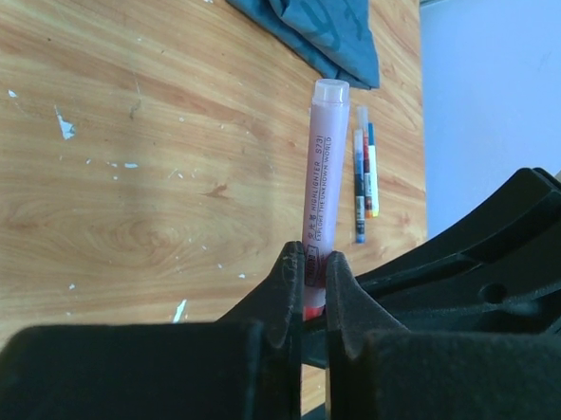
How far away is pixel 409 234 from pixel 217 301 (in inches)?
16.59

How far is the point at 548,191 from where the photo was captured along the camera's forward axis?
0.480 ft

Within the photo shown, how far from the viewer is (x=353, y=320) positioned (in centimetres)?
8.2

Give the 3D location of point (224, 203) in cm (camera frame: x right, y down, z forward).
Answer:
(-4.3, -0.5, 32.5)

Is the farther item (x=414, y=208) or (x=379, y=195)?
(x=414, y=208)

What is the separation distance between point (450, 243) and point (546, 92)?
70.8cm

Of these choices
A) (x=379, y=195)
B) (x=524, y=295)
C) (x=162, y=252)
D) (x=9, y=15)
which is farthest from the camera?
(x=379, y=195)

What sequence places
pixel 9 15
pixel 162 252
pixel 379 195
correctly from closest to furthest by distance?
pixel 9 15 < pixel 162 252 < pixel 379 195

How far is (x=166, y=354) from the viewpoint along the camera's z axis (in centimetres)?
3.5

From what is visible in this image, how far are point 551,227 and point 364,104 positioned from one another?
42.3 centimetres

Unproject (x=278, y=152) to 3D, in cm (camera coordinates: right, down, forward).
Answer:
(-0.1, -5.4, 38.2)

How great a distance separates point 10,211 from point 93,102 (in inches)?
2.99

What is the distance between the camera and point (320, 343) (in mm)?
152

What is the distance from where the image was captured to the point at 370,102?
55.5cm

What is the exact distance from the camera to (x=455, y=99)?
0.79 metres

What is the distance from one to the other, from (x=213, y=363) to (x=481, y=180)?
813 millimetres

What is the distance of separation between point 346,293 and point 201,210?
22.0 centimetres

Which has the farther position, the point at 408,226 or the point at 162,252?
the point at 408,226

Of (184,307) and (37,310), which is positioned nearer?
(37,310)

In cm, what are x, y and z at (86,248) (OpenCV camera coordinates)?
(-10.8, 2.2, 23.9)

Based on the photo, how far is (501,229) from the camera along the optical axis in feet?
0.49

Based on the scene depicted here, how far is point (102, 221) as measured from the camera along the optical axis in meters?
0.25

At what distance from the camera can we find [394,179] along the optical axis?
1.999 ft
